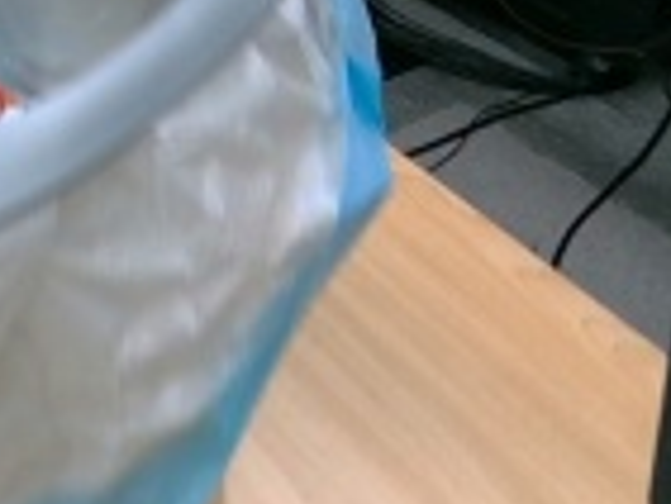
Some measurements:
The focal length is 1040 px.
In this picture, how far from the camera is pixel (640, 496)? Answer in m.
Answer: Roughly 0.438 m
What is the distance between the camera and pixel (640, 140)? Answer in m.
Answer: Roughly 1.756 m
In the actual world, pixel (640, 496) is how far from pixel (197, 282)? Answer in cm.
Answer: Roughly 28.9 cm
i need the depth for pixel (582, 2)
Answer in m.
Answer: Roughly 1.699 m
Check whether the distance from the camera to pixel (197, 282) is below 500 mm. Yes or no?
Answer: Yes
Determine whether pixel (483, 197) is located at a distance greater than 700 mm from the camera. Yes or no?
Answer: Yes
